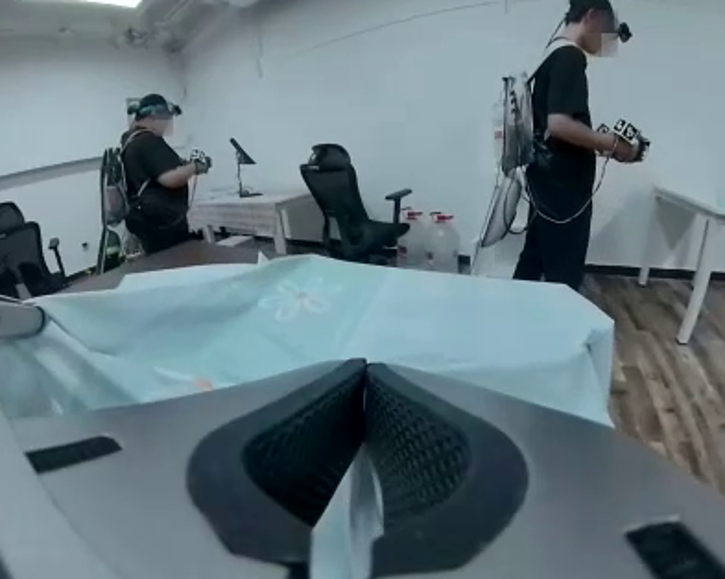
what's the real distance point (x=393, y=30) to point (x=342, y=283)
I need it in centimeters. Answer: 235.7
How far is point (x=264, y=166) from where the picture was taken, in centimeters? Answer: 288.7
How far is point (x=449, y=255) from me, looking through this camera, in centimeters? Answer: 199.4
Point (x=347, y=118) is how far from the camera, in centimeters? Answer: 220.0
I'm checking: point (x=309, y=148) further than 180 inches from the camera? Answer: no
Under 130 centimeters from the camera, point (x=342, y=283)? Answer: yes
